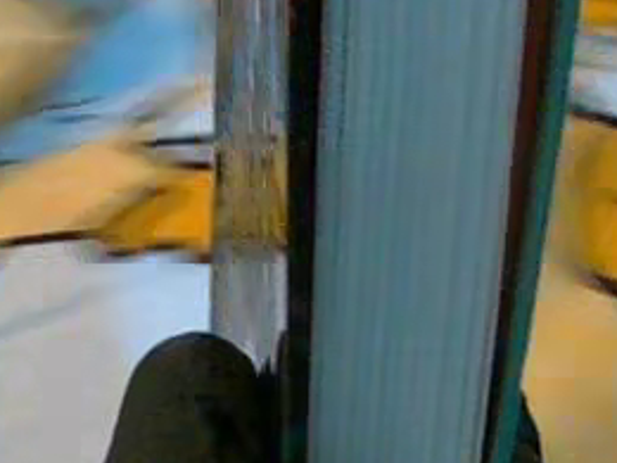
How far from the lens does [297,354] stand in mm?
61

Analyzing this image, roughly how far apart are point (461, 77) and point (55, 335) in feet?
0.831

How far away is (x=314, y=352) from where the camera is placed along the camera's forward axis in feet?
0.201

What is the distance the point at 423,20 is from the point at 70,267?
0.275m

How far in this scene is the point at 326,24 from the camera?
6.0cm

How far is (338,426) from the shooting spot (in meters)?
0.061

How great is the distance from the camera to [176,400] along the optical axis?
7.8cm

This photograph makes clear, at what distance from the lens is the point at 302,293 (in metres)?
0.061

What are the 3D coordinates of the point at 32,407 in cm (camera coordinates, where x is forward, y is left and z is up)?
(27.2, 8.2, -5.1)

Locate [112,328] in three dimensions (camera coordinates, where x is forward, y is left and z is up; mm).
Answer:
(293, 62, -30)

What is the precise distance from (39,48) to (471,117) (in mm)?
350

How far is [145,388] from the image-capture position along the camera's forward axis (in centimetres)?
8.2

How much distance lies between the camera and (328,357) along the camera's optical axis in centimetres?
6.1

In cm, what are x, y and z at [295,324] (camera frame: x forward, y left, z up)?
(6.2, 0.1, -0.6)

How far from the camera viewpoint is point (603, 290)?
0.970 feet

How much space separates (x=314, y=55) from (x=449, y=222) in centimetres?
1.3
